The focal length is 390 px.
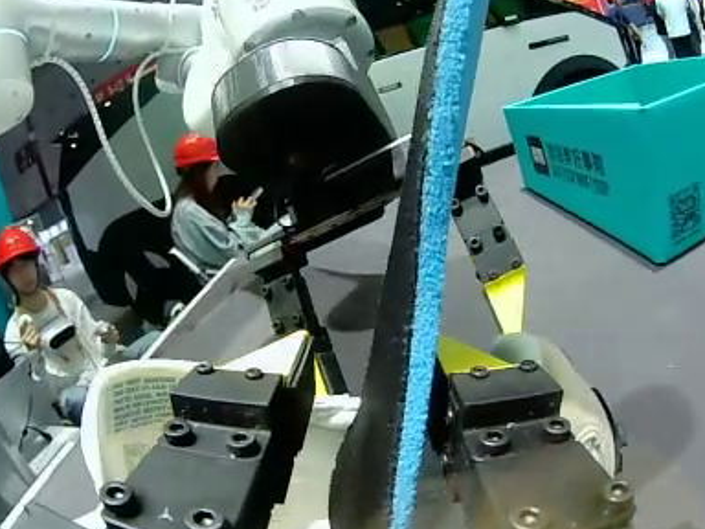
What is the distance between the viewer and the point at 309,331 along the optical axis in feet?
0.654

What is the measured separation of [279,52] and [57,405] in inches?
62.42

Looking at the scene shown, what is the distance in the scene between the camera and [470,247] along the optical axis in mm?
170

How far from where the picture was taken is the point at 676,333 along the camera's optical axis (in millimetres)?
199

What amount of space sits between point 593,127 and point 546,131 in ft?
0.406

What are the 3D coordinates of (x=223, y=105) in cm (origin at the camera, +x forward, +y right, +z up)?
(14.1, -5.3, 6.2)

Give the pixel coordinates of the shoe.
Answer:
(166, 405)

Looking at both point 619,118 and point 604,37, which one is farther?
point 604,37

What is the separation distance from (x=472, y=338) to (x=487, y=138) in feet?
7.708

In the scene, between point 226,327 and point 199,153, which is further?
point 199,153

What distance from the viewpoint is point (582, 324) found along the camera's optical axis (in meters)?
0.266

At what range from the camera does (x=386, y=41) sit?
2.372 meters

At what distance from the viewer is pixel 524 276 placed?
0.155 meters

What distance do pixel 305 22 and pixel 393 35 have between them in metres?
2.625

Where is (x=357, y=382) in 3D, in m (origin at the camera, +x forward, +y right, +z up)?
(0.323, 0.003, -0.102)

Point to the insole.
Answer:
[430, 193]

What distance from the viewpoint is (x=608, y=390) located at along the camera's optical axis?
0.199 m

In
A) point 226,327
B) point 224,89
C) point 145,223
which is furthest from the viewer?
point 145,223

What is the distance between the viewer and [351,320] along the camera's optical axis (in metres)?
0.431
